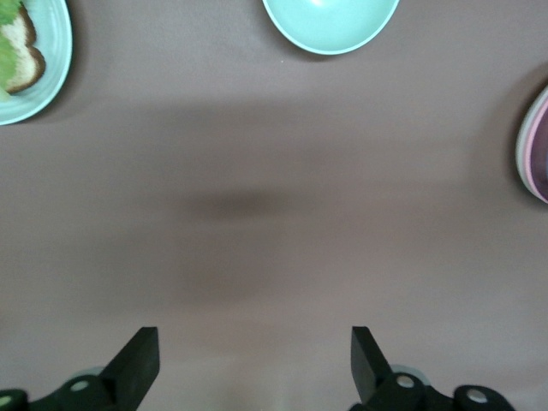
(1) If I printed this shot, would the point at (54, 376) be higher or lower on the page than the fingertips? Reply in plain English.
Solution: The point at (54, 376) is lower in the shot.
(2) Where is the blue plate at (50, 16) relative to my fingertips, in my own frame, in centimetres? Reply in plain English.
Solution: 20.8 cm to the left, 23.3 cm up and 17.4 cm forward.
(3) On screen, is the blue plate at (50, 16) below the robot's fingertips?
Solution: No.
